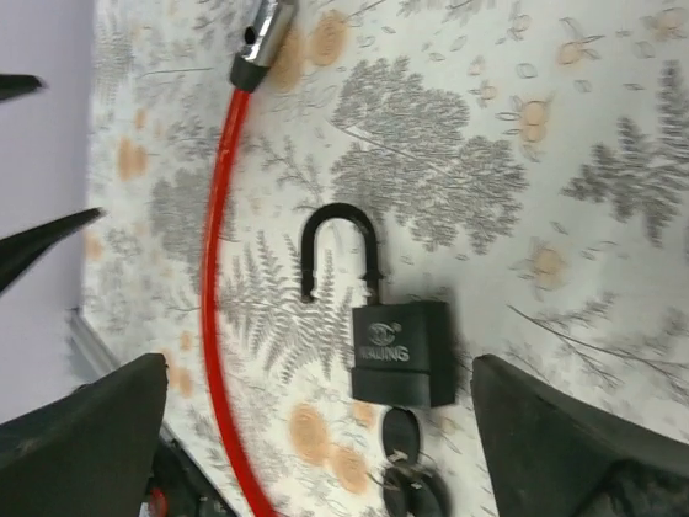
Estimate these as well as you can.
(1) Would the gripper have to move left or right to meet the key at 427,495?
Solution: Right
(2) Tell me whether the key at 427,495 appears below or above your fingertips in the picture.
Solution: Below
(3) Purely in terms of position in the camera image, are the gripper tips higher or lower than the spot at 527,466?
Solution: Higher
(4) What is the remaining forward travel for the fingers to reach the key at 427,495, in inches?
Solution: About 0.5 inches
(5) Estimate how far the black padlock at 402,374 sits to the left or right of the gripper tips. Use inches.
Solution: 1.5 inches right
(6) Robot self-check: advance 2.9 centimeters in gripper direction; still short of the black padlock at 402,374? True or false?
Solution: True
